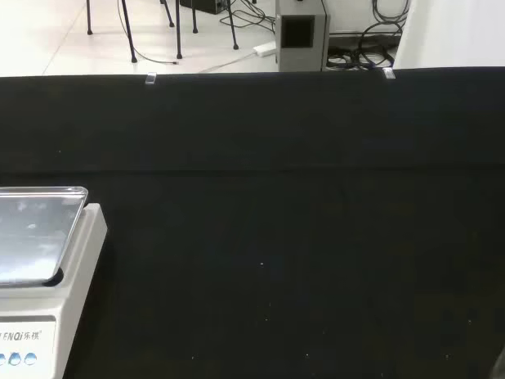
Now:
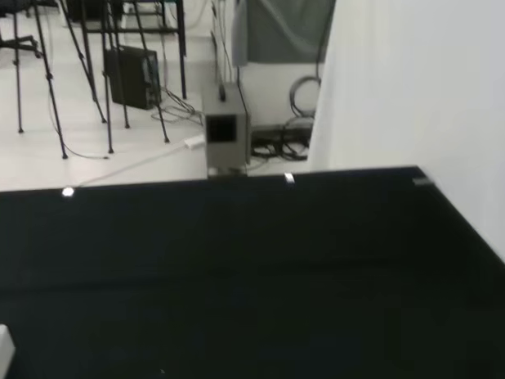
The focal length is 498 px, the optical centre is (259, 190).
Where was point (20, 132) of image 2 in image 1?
[90, 33]
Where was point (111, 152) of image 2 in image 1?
[180, 57]
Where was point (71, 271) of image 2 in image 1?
[159, 157]
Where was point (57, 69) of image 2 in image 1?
out of view
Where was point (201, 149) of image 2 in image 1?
[272, 57]
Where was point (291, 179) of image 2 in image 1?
[390, 74]
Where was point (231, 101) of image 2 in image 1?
[309, 0]
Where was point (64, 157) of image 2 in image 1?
[134, 61]
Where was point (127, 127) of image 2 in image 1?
[196, 32]
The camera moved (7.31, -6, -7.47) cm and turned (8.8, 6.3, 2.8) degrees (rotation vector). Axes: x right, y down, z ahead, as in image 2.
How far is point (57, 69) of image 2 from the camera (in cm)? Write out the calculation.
Same point in image 1: out of view, so can't triangulate
Depth by eye: about 381.5 cm
